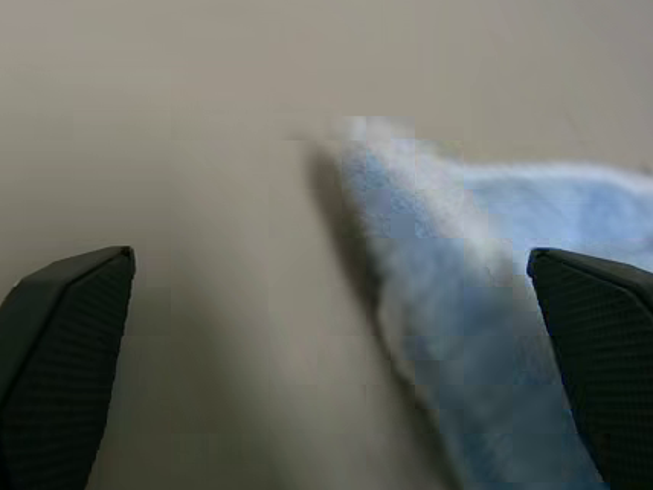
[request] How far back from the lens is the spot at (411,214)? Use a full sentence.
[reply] From where the picture was taken, the spot at (411,214) is about 12.1cm away.
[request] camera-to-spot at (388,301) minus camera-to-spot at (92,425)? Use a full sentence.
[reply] Relative to the spot at (92,425), the spot at (388,301) is further back by 4.4cm.
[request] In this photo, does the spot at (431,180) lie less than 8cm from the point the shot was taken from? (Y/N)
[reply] N
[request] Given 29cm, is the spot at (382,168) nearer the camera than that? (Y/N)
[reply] Y
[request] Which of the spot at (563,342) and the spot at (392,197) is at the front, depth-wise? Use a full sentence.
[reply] The spot at (563,342) and the spot at (392,197) differ in depth, and the closer of them is the spot at (563,342).
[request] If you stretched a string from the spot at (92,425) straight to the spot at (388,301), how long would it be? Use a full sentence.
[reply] The straight-line distance between the spot at (92,425) and the spot at (388,301) is 6.4cm.
